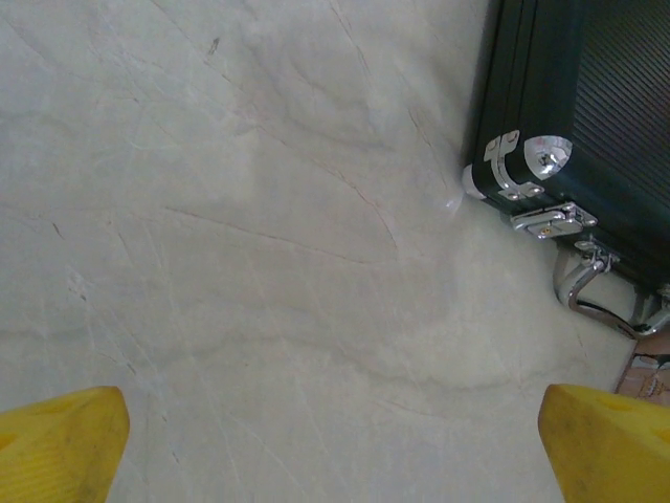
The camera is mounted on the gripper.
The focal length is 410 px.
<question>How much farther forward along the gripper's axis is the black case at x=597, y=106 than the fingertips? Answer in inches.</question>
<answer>approx. 5.9 inches</answer>
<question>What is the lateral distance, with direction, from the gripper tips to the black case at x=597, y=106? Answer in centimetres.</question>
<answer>right: 13.6 centimetres</answer>
